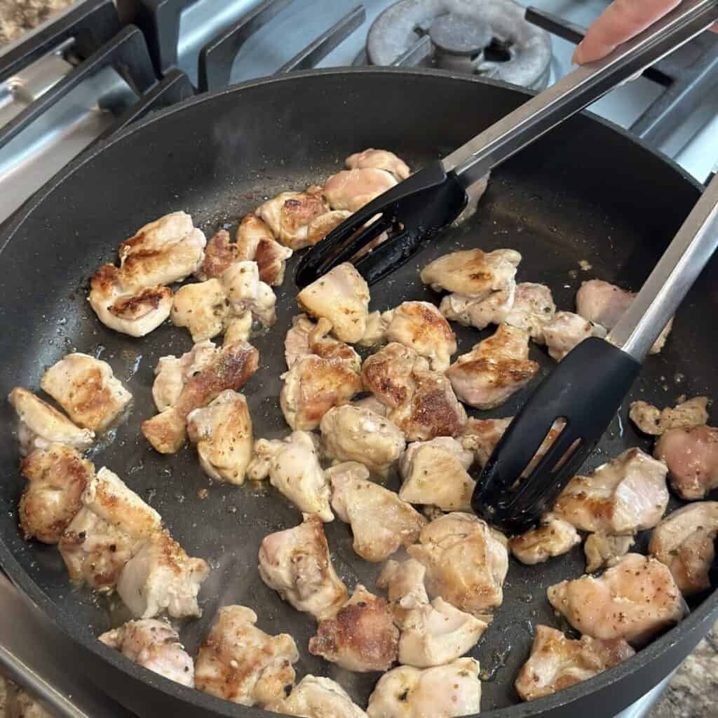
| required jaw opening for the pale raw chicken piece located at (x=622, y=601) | 0.032 metres |
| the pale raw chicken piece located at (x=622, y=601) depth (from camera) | 0.507 metres |
